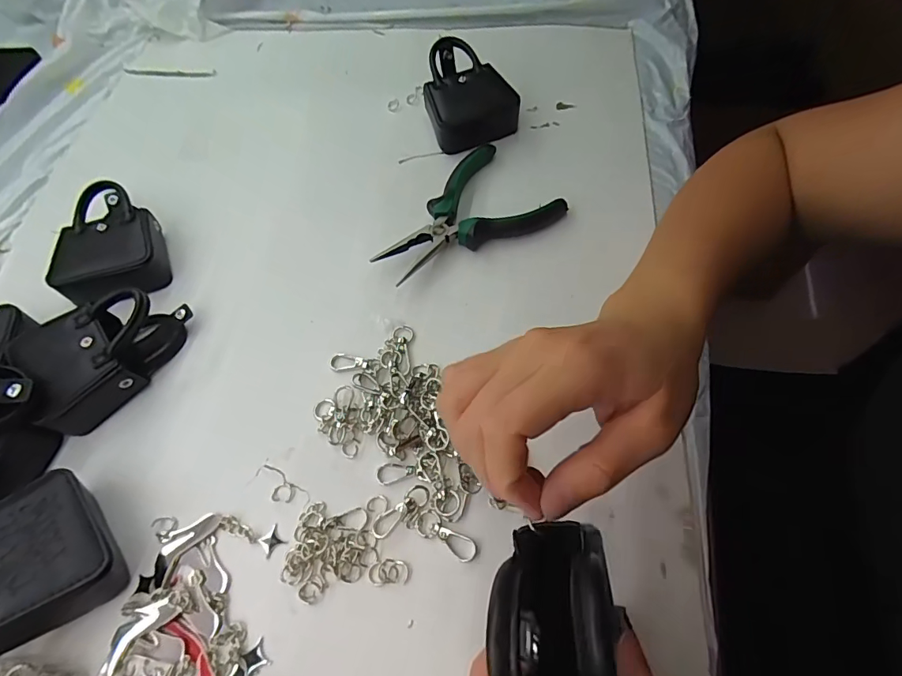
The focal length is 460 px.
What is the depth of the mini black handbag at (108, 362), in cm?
32.2
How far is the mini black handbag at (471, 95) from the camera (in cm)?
42.4
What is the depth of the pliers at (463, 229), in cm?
37.0
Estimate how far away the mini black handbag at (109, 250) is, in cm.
37.6
